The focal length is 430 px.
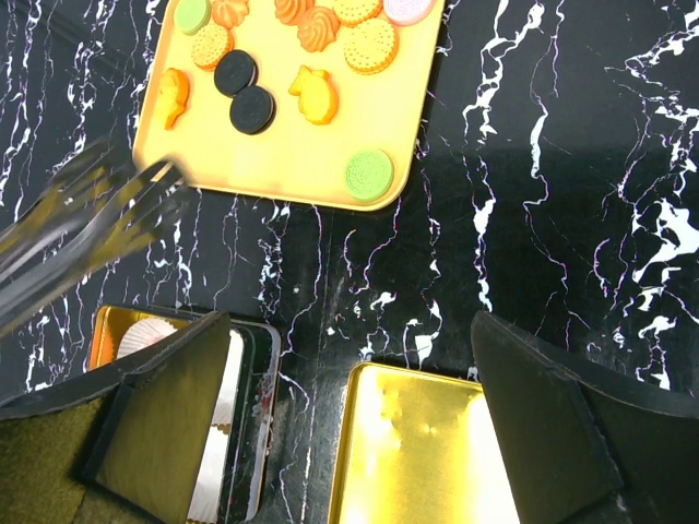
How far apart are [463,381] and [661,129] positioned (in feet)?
0.732

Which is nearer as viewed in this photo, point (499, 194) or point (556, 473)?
point (556, 473)

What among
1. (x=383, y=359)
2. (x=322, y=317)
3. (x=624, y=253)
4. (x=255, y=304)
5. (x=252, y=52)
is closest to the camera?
(x=624, y=253)

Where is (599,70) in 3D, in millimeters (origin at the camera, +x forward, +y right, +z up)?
(309, 179, 144)

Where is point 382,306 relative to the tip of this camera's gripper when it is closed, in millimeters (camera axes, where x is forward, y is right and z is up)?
(202, 25, -13)

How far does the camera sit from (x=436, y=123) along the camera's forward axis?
0.351 m

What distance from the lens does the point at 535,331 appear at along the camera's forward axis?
1.008 ft

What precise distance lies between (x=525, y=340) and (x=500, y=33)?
31.5 centimetres

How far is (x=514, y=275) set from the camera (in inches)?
12.44

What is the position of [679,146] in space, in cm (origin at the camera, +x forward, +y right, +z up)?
(28.6, 22.1, 8.1)

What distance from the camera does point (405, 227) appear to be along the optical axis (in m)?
0.351

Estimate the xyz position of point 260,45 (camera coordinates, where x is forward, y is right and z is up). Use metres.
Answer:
(0.422, -0.093, 0.220)

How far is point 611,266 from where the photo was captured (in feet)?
0.963

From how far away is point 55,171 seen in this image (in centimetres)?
52.1

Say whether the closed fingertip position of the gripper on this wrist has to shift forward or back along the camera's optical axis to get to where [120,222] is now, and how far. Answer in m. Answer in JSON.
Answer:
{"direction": "forward", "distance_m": 0.097}

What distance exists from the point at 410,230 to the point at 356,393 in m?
0.140

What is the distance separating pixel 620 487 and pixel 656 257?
273 millimetres

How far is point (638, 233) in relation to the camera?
11.40 inches

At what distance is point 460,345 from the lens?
0.325 meters

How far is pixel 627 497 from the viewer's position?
68mm

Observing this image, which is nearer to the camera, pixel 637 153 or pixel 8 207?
pixel 637 153

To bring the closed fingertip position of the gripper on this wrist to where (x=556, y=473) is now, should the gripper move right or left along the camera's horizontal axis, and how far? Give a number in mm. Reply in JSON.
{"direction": "right", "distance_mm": 44}

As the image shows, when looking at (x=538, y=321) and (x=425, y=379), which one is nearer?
(x=538, y=321)

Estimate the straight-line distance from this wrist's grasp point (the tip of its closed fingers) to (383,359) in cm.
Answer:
20.6

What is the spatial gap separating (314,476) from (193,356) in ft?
0.931

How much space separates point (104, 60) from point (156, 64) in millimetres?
104

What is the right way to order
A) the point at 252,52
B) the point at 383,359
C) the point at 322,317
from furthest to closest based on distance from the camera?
the point at 252,52
the point at 322,317
the point at 383,359
